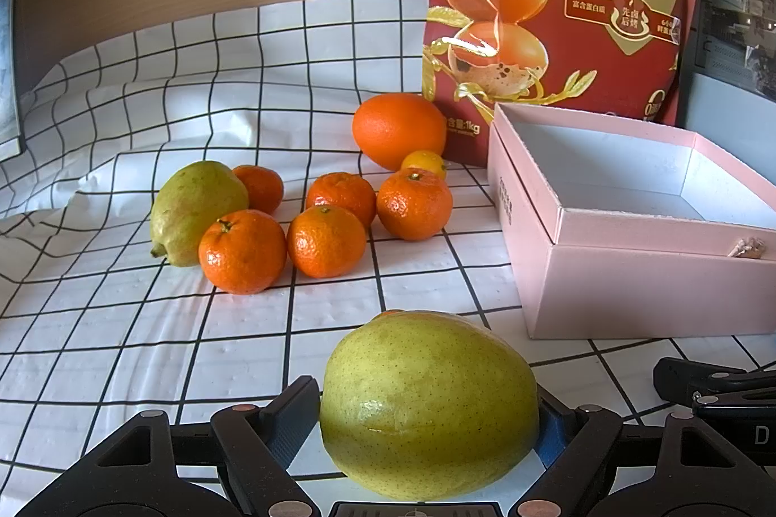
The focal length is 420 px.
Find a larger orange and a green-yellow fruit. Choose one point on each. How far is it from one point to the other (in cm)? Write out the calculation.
Larger orange: pixel (392, 124), depth ≈ 31.7 cm
Green-yellow fruit: pixel (430, 404), depth ≈ 9.7 cm
Difference in the image plane ≈ 15.7 cm
Depth difference = 31.7 − 9.7 = 22.0 cm
Total distance = √(difference in the image plane² + depth difference²) = √(15.7² + 22.0²) = 27.0 cm
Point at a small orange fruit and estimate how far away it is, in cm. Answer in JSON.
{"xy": [245, 247], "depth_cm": 19.8}
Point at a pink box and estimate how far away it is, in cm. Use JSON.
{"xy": [624, 219], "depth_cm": 15.7}
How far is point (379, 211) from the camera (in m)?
0.252
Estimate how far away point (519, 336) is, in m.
0.194
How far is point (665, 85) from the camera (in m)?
0.296
